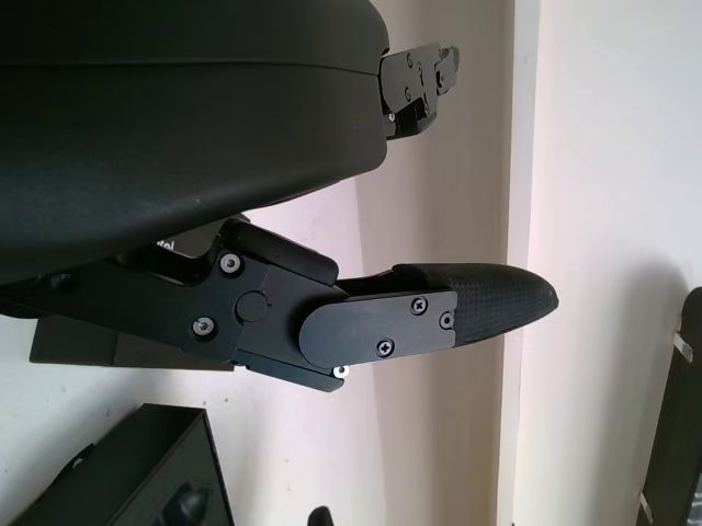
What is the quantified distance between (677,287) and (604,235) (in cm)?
13.2

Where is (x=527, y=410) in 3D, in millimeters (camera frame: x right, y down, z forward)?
(276, 235, 665)

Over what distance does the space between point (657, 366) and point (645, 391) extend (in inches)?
1.74

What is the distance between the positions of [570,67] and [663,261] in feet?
0.942

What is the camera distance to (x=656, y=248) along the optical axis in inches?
22.25

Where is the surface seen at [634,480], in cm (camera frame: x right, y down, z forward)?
(45.9, 35.7, 68.7)

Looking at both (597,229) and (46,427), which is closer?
(46,427)

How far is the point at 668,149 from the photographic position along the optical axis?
20.57 inches

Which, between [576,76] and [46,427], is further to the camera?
[576,76]

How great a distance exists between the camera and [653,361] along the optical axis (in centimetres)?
62.0

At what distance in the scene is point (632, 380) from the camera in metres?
0.632

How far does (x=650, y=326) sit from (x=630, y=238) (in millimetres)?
140

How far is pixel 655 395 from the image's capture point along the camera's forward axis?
0.636 metres

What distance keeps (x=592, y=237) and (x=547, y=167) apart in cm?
11.6

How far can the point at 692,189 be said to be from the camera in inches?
21.07

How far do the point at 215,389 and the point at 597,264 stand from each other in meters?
0.524

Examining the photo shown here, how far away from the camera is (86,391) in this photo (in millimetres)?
188

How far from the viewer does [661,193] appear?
541mm

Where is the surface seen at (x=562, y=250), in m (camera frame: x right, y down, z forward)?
(0.285, -0.012, 0.575)

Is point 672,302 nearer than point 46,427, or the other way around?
point 46,427

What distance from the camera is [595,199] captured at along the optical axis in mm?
549
